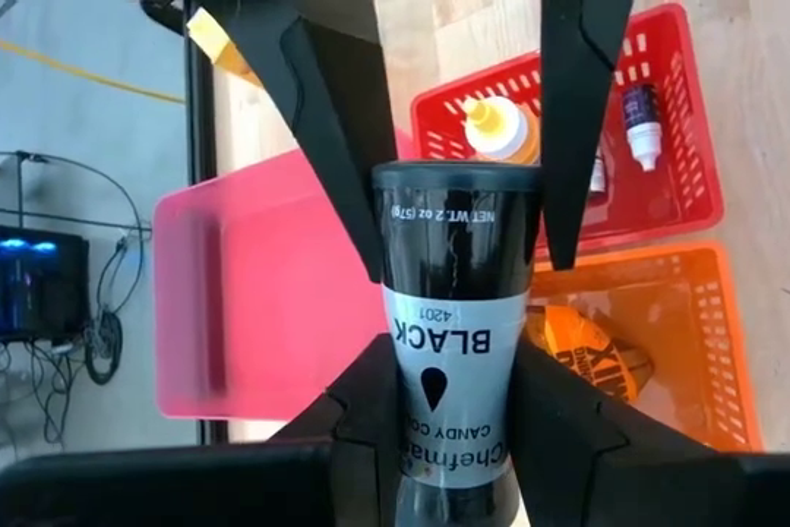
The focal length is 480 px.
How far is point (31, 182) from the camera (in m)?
2.520
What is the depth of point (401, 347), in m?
0.088
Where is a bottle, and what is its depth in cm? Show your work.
Location: (640, 101)
Edges: (635, 85), (651, 170)
Apparent size = √((651 - 635)² + (170 - 85)²) = 86 px
Actual size ≈ 4.8 cm
Distance = focal length · actual size / apparent size = 480 · 4.8 / 86 = 26.8 cm
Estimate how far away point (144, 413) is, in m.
1.895
